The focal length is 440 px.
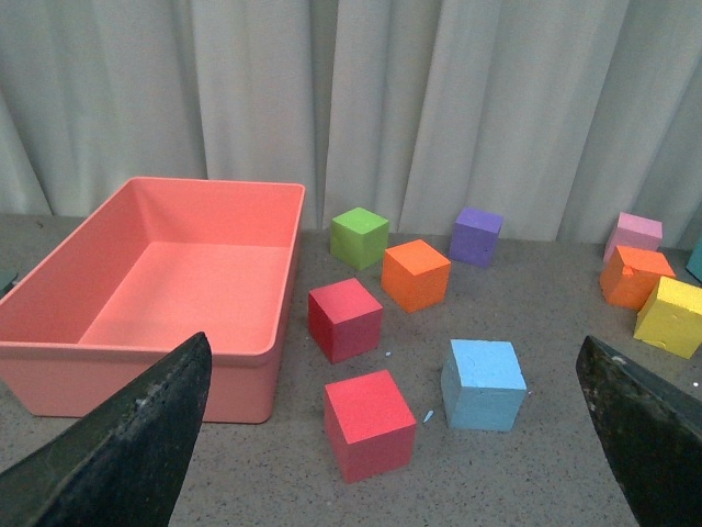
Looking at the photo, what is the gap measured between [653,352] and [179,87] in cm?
72.2

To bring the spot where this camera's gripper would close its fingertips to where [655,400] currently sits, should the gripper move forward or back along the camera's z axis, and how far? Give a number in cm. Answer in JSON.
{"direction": "back", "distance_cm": 2.5}

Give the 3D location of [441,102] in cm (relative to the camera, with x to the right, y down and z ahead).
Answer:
(12.7, -23.3, 60.8)

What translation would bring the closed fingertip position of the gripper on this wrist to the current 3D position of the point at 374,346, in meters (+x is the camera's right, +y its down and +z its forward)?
(0.018, 0.069, 0.400)

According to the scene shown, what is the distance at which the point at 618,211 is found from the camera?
0.704 metres

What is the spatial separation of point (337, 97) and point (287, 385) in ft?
1.297

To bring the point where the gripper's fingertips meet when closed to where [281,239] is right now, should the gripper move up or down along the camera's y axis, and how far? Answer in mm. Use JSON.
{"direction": "up", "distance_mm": 64}

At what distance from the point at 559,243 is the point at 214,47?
24.39 inches

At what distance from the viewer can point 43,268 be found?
1.401ft

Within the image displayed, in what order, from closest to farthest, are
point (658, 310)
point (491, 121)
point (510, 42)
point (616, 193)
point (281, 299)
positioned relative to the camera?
point (281, 299), point (658, 310), point (510, 42), point (491, 121), point (616, 193)

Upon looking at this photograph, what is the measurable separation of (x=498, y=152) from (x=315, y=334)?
402 mm

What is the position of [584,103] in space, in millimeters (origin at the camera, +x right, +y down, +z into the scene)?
(332, -236, 616)

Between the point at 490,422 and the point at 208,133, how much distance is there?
1.801 feet

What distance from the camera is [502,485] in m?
0.374

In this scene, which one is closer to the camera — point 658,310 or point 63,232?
point 658,310

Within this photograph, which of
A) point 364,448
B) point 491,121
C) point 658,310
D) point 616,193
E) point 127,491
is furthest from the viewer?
point 616,193

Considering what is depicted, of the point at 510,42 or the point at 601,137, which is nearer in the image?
the point at 510,42

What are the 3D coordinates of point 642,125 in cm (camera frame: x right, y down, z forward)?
(42.6, -21.1, 63.3)

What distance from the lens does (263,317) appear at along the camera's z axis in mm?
538

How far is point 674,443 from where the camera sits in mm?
73

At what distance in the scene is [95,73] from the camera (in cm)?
62.8

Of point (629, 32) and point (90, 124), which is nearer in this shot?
point (629, 32)

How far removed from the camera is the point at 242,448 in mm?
391

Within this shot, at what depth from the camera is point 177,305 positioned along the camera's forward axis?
21.53 inches

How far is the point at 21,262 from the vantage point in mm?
619

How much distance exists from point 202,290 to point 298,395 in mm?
219

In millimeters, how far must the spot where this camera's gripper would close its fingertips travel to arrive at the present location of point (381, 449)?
284
